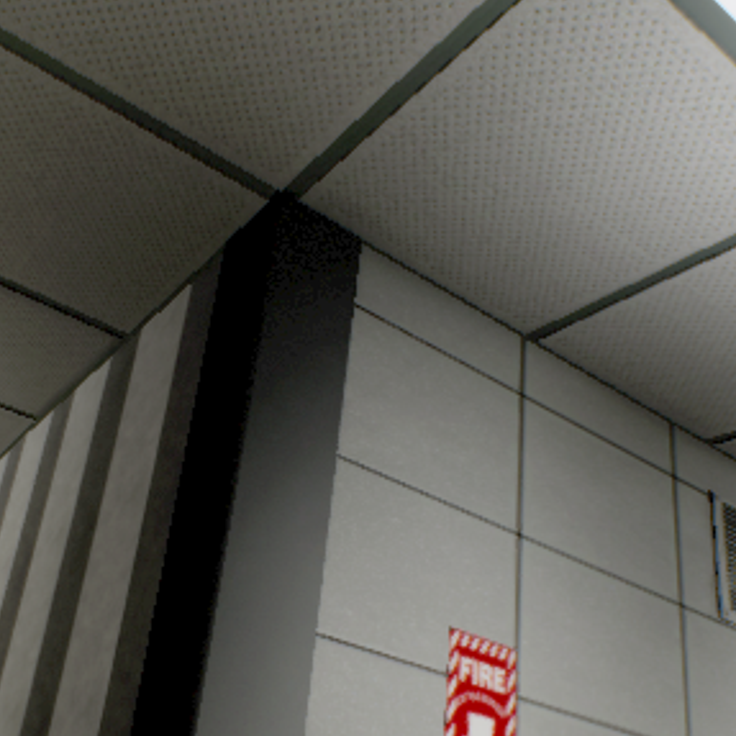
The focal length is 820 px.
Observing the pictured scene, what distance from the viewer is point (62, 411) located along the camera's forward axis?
11.6ft

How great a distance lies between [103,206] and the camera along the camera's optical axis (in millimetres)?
2466

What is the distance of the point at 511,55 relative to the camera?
202 centimetres

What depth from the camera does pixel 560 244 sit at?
2538 millimetres

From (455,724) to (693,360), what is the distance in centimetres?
150

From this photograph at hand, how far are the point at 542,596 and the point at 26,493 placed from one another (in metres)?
2.28

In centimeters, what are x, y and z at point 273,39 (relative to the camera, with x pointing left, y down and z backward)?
(24, -73, -199)

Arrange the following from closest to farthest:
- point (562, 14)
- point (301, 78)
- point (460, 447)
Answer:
point (562, 14), point (301, 78), point (460, 447)

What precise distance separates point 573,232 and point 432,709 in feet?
4.44

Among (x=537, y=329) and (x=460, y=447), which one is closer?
(x=460, y=447)

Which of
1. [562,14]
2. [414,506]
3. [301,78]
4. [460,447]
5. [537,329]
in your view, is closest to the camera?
[562,14]

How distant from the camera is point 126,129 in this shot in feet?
7.26

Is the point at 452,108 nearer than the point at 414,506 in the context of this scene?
Yes

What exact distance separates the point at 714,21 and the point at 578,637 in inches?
65.0

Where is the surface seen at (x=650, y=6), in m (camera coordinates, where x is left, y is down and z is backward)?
(-0.54, -0.70, -1.92)

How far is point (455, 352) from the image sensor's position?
8.84ft

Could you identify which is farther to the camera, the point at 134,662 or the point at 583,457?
the point at 583,457

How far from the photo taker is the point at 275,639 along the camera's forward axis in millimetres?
1837

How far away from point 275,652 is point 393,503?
1.98 feet

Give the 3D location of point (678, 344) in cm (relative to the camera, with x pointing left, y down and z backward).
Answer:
(-96, -4, -292)

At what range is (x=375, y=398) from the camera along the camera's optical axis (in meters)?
2.39

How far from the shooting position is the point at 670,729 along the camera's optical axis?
274 cm

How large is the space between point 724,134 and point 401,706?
5.11ft
